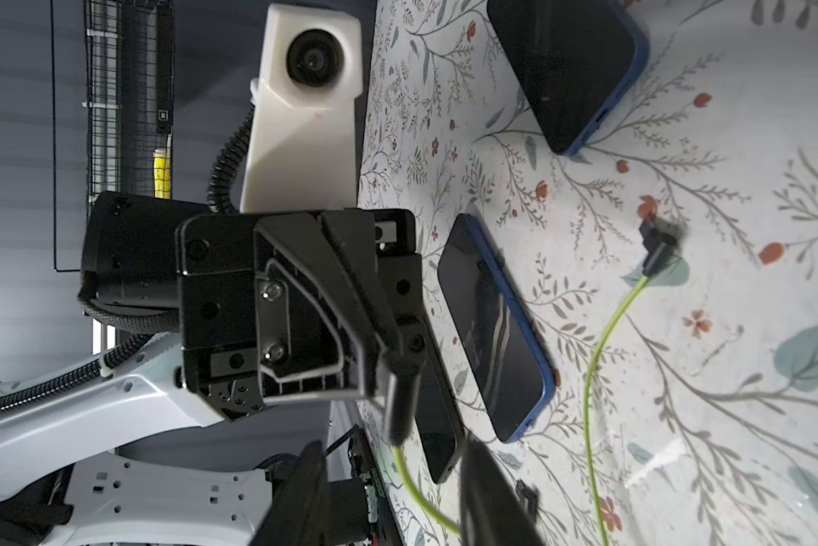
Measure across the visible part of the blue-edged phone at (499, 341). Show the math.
Actual span ~ 14.5 cm
Endpoints: (454, 224), (531, 421)
Span in pixels = sqrt((531 - 454)**2 + (421 - 224)**2) = 212 px
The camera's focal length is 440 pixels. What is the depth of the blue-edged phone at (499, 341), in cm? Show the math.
Depth = focal length * actual span / span in pixels = 440 * 14.5 / 212 = 30.1 cm
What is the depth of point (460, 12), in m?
0.392
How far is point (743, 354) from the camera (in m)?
0.157
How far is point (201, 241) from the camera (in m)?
0.158
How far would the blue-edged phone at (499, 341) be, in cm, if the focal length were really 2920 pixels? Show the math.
Depth = focal length * actual span / span in pixels = 2920 * 14.5 / 212 = 199.7 cm
